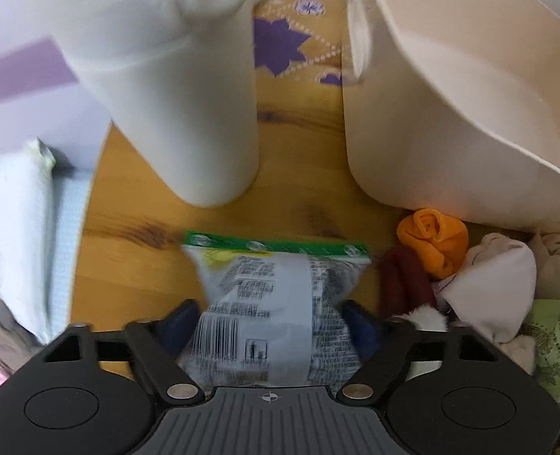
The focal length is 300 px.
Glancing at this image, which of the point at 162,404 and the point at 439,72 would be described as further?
the point at 439,72

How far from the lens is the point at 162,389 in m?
0.060

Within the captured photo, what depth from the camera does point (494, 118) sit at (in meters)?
0.230

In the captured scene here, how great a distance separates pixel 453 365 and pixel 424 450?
1.30 inches

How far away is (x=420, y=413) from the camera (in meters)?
0.050

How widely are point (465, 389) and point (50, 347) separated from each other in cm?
12.1

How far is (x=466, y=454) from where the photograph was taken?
0.116ft

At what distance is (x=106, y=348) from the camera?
0.081 meters

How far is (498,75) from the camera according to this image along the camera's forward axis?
0.785ft

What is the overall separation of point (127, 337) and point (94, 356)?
0.046 feet

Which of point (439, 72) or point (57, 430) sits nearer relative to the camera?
point (57, 430)

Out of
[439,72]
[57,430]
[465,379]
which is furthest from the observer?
[439,72]

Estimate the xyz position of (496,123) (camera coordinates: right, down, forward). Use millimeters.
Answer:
(220, -109, 229)

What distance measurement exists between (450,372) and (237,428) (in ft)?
0.182

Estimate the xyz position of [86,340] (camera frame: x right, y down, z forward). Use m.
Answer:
(-0.063, 0.036, 0.076)

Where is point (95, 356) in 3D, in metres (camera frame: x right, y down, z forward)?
(-0.054, 0.037, 0.069)

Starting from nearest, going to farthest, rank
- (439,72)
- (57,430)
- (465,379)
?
(57,430) < (465,379) < (439,72)

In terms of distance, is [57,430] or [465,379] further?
[465,379]

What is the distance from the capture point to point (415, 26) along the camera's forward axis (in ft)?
0.741

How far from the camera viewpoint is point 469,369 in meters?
0.062

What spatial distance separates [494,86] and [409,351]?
1.051 ft

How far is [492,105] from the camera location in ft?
0.763
